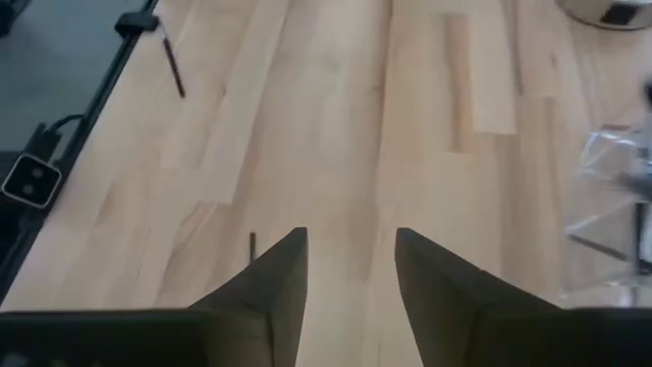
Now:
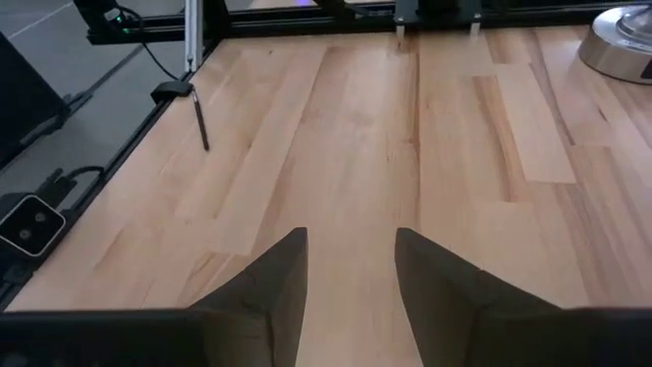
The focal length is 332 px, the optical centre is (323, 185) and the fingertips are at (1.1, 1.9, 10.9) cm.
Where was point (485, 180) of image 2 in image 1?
[439, 131]
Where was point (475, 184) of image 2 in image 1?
[429, 135]
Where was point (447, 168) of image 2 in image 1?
[407, 119]
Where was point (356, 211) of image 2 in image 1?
[323, 163]
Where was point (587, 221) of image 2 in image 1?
[517, 174]
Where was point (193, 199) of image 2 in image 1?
[175, 149]
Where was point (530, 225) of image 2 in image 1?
[469, 175]
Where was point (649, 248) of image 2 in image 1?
[556, 195]
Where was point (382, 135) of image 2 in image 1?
[350, 81]
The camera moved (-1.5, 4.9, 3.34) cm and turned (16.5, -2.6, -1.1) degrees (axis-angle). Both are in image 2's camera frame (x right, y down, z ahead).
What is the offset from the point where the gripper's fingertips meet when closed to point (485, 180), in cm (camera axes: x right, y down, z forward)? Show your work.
In image 1: (439, 131)
Lens distortion: small
Corrected for the turn = (439, 131) rotated by (-16.5, 2.6, 1.1) degrees = (456, 230)
Parallax in y = 230 - 180 = 50 px
Pixels from centre = 230 - 185 = 45 px
Depth = (focal length * move down - pixels from centre * move ahead) / parallax = (332 * 4.9 - 45 * 3.34) / 50 = (1626.8 - 150.3) / 50 = 1476.5 / 50 = 29.5 cm
Right of the camera: about 14.6 cm
Down from the camera: about -0.4 cm
Offset = (right, down, depth) - fingertips = (14.6, -0.4, 29.5) - (1.1, 1.9, 10.9) = (13.5, -2.3, 18.6) cm
Between the fingers? no
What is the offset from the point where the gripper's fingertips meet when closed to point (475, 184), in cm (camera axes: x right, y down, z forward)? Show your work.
In image 1: (429, 135)
Lens distortion: small
Corrected for the turn = (429, 135) rotated by (-16.5, 2.6, 1.1) degrees = (446, 233)
Parallax in y = 233 - 184 = 49 px
Pixels from centre = 233 - 185 = 48 px
Depth = (focal length * move down - pixels from centre * move ahead) / parallax = (332 * 4.9 - 48 * 3.34) / 49 = (1626.8 - 160.32) / 49 = 1466.48 / 49 = 29.9 cm
Right of the camera = (x - centre x) * depth / focal length = (475 - 323) * 29.9 / 332 = 13.7 cm
Down from the camera = (y - centre y) * depth / focal length = (184 - 185) * 29.9 / 332 = -0.1 cm
Offset = (right, down, depth) - fingertips = (13.7, -0.1, 29.9) - (1.1, 1.9, 10.9) = (12.6, -2.0, 19.0) cm
Between the fingers? no
